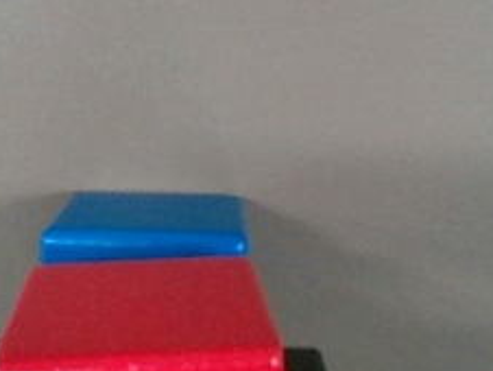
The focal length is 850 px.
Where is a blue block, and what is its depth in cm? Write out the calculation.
Position in the image: (103, 225)
Edges: (50, 228), (244, 219)
Span in the image = √((244 − 50)² + (228 − 219)²) = 194 px
Actual span ≈ 4.9 cm
Distance = focal length × actual span ÷ span in the image = 850 × 4.9 ÷ 194 = 21.5 cm
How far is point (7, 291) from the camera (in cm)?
24.8
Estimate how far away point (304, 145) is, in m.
0.24
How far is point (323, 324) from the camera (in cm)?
24.7
